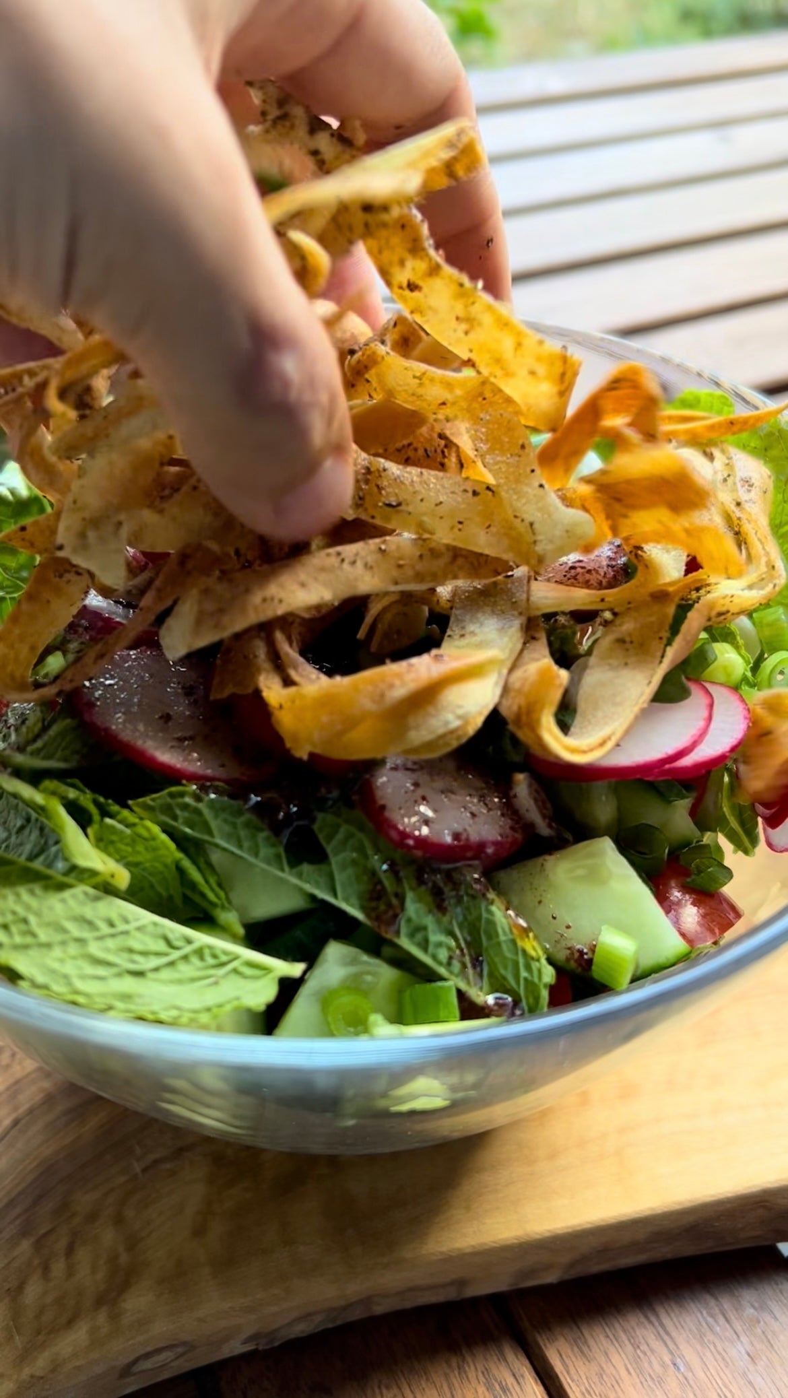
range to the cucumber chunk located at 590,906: 30.5cm
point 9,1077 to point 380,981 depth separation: 4.7cm
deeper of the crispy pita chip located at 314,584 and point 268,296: The crispy pita chip located at 314,584
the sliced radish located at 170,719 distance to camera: 31.4cm
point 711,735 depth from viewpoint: 31.8cm
